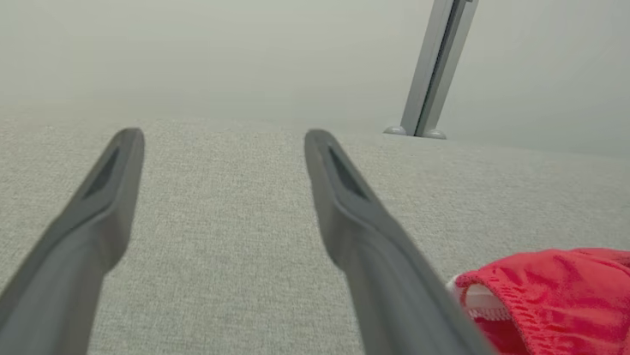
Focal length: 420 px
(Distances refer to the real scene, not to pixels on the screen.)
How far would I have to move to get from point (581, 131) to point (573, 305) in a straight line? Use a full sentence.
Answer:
Point (573, 305) lies at a distance from point (581, 131) of about 680 millimeters.
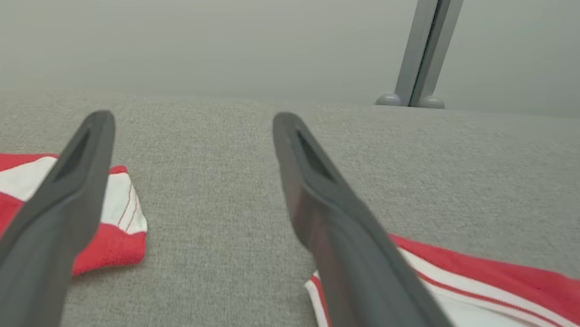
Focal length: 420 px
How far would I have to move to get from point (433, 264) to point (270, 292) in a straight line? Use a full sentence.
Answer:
Point (270, 292) lies at a distance from point (433, 264) of about 88 millimeters.
